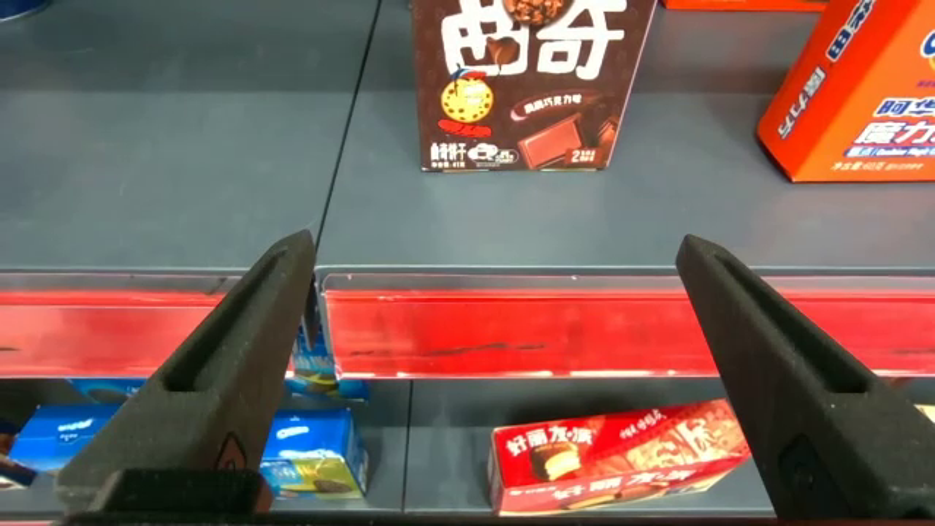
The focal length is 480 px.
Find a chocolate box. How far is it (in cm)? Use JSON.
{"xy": [528, 63], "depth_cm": 19.0}
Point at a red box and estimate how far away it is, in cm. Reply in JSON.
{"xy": [573, 465], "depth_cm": 44.2}
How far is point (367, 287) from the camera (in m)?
0.194
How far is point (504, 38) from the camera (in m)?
0.183
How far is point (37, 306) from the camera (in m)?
0.195
